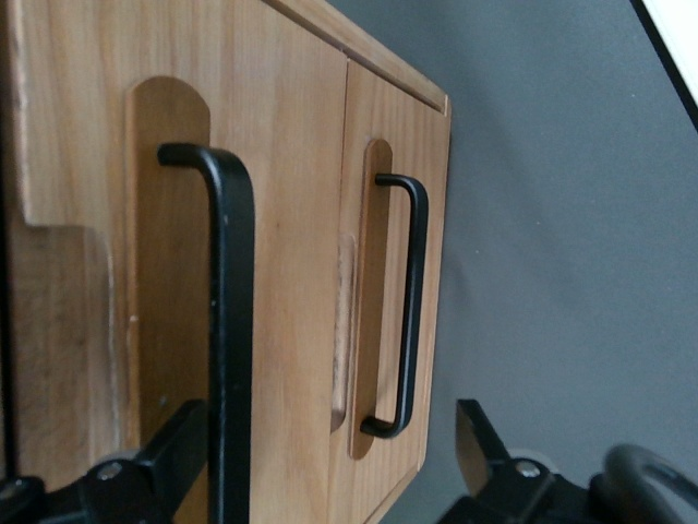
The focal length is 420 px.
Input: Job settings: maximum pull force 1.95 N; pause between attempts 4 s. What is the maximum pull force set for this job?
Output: 1.95 N
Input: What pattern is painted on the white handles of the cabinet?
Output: The handles are plain black, not white.
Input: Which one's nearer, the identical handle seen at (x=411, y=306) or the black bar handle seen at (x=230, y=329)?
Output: the black bar handle
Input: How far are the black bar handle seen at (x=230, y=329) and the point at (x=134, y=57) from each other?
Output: 9.3 cm
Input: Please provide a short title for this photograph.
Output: Wooden Cabinet Doors with Black Handles
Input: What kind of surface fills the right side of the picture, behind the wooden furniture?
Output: A plain grey surface
